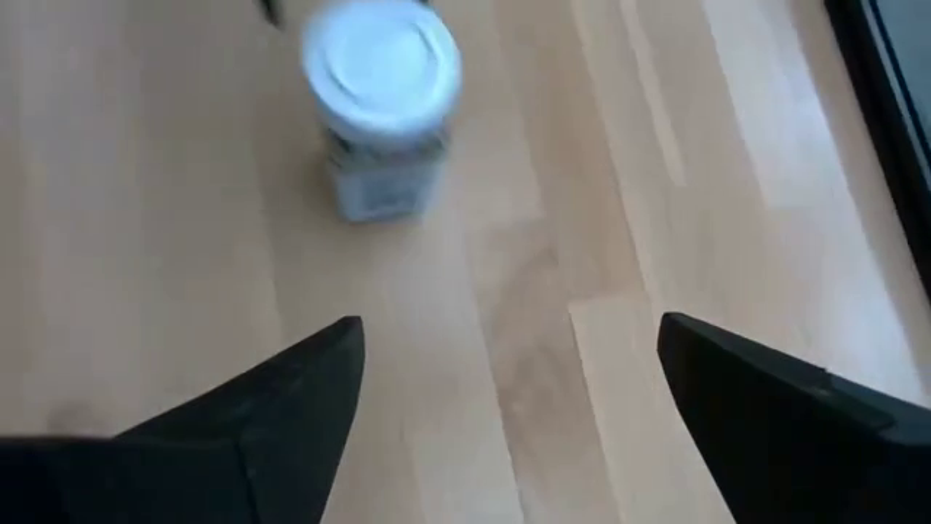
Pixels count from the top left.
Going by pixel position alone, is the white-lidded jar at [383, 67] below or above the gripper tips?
above
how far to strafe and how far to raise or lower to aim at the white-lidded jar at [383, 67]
left 3.4 centimeters / up 6.1 centimeters
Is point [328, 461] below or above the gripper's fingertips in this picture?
below
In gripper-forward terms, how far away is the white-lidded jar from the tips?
5.0 centimeters
